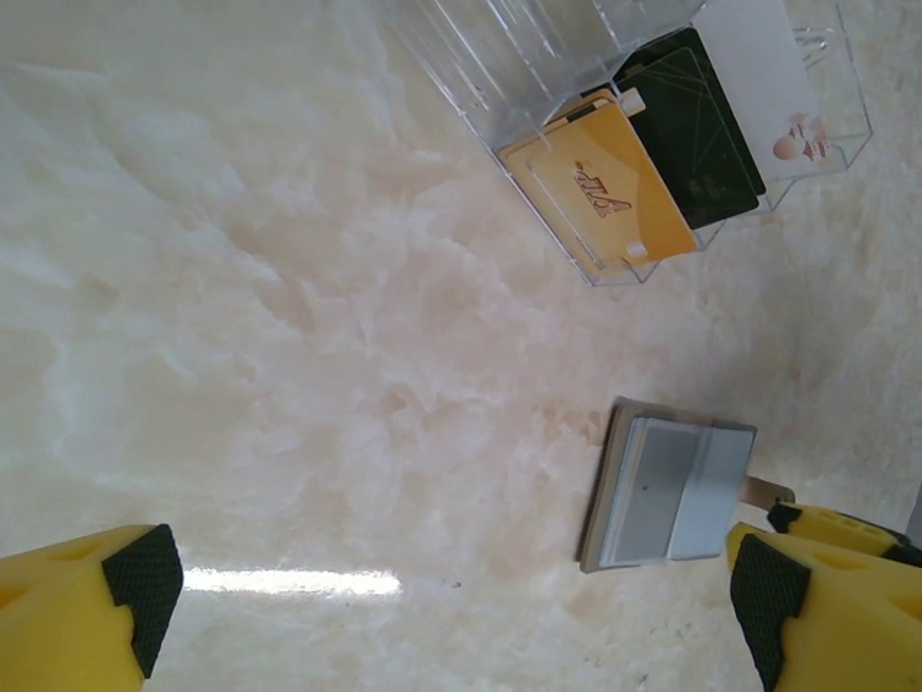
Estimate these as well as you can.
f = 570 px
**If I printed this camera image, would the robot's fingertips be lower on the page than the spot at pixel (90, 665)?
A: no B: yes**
A

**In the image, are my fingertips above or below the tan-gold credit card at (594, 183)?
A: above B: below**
B

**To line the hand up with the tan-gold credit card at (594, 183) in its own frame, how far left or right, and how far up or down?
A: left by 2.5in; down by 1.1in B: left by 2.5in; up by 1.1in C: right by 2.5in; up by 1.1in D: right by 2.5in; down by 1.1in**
C

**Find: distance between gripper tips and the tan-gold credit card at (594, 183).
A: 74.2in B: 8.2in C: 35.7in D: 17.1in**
B

